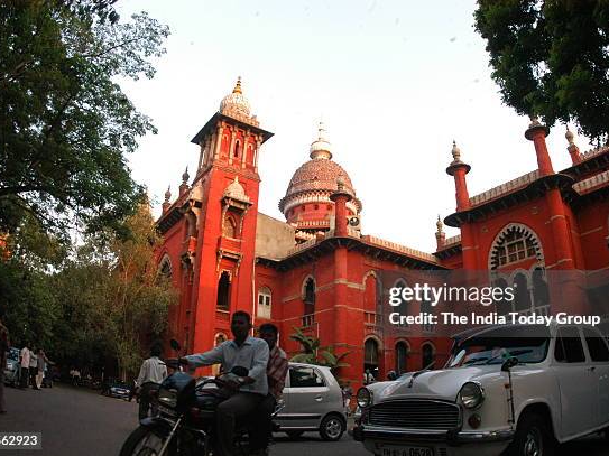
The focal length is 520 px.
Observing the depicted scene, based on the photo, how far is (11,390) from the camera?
51.5ft

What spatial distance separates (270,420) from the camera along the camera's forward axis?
4.73 meters

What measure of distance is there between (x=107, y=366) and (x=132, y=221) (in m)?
9.10

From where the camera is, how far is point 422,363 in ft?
93.3

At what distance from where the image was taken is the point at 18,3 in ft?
23.3

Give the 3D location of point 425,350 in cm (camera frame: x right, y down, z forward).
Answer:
(684, 690, 2913)

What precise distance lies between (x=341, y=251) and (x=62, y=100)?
17.2 metres

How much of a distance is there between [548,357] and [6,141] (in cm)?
1122

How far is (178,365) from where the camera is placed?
4878mm

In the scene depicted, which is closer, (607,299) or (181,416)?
(181,416)

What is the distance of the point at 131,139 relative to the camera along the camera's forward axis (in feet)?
44.3

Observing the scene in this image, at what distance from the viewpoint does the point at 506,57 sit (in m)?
9.19

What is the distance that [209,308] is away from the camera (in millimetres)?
26704

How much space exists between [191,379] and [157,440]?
517mm

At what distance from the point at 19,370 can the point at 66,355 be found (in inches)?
523

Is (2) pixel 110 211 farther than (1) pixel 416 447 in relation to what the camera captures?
Yes

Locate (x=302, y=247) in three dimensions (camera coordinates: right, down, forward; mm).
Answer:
(-127, 1106, 30054)

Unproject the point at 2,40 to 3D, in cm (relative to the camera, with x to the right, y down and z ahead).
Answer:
(-538, -334, 934)

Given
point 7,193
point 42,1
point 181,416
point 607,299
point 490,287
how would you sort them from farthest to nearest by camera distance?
point 490,287, point 607,299, point 7,193, point 42,1, point 181,416

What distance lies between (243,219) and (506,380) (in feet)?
82.8

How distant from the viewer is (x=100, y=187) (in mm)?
12263

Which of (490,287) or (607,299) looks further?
(490,287)

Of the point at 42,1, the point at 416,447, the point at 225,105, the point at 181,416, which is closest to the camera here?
the point at 181,416
